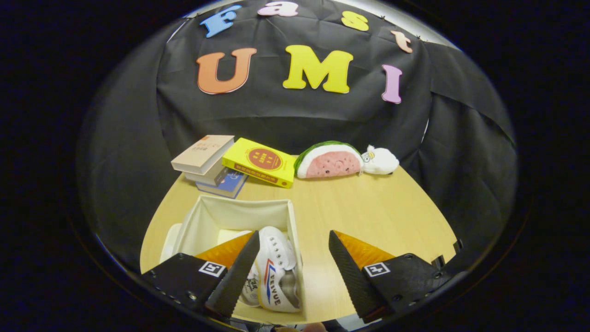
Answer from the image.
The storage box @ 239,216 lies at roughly 28.4 centimetres from the camera.
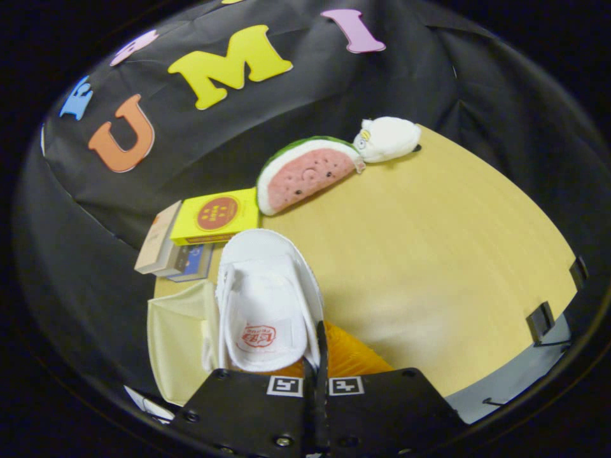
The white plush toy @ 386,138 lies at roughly 44.8 centimetres from the camera.
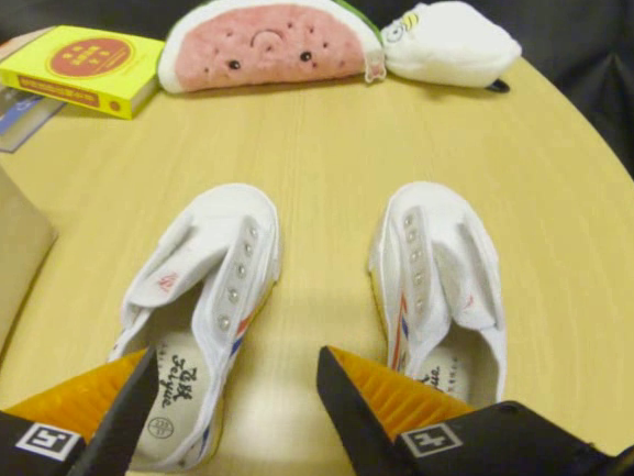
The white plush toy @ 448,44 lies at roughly 36.2 centimetres from the camera.
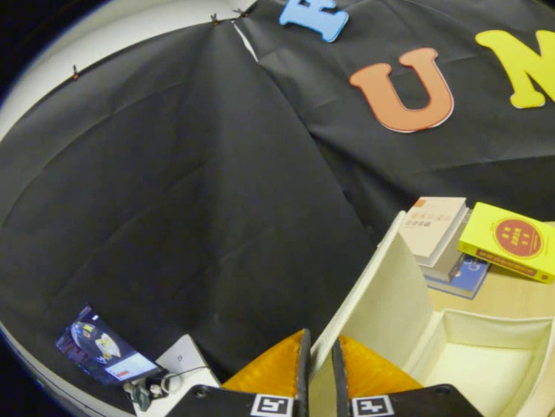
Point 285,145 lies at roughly 88.8 centimetres from the camera.
